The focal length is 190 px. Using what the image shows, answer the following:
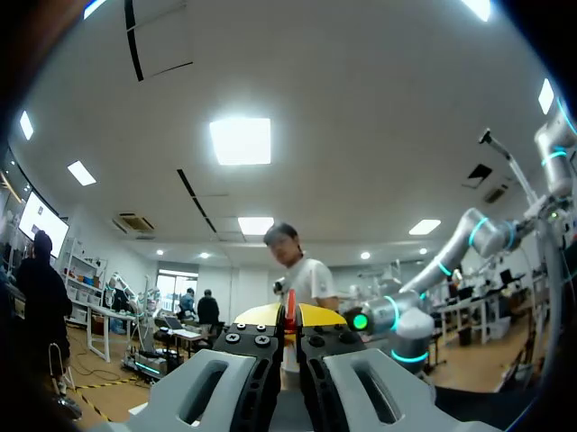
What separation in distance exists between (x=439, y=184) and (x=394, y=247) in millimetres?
2318

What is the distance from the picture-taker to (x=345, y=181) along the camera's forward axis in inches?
95.06

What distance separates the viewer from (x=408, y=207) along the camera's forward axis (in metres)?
2.970

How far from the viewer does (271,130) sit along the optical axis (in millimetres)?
1718

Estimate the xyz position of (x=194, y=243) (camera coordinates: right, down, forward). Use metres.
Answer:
(-2.101, 0.450, 3.684)

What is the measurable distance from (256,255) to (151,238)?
8.435 ft

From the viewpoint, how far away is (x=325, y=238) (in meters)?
3.932

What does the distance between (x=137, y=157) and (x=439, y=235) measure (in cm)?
675.7

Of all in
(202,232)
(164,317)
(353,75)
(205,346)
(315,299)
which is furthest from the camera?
(202,232)

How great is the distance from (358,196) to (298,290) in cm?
217.1

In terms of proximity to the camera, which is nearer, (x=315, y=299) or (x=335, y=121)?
(x=315, y=299)

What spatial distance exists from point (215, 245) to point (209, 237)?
0.712 ft

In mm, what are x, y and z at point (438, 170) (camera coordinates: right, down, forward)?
(2114, -755, 2105)

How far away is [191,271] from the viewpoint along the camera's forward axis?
4.887 metres

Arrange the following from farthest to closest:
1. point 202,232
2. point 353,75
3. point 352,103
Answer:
point 202,232
point 352,103
point 353,75

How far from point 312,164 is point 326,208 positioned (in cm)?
98.2

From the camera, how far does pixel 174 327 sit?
1.743 meters

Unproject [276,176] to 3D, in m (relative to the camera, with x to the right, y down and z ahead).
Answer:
(-0.203, -0.562, 2.304)

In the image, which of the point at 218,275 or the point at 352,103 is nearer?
the point at 352,103

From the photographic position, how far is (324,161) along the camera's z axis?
2.107 meters

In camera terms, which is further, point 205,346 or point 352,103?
point 205,346

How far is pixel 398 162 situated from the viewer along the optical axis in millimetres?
2064

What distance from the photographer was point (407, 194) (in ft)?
8.691
